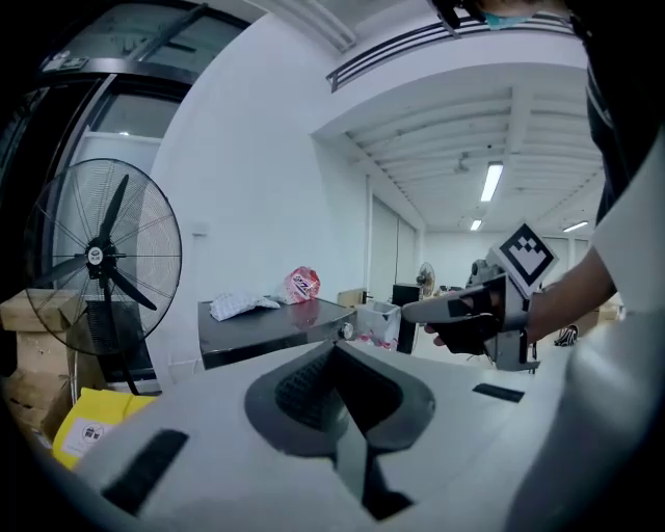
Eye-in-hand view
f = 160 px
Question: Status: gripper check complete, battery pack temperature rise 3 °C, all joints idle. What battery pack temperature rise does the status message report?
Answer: 3 °C

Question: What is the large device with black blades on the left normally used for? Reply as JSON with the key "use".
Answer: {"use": "moving air to cool or ventilate a space"}

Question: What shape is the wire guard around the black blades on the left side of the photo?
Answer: The wire guard is round.

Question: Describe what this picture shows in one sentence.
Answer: A wide-angle view of a white-walled indoor space with a large fan on the left, a dark table with bags on it, and a person's arm on the right beside a device bearing a black-and-white square marker.

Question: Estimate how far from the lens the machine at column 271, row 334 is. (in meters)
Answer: 0.42 meters

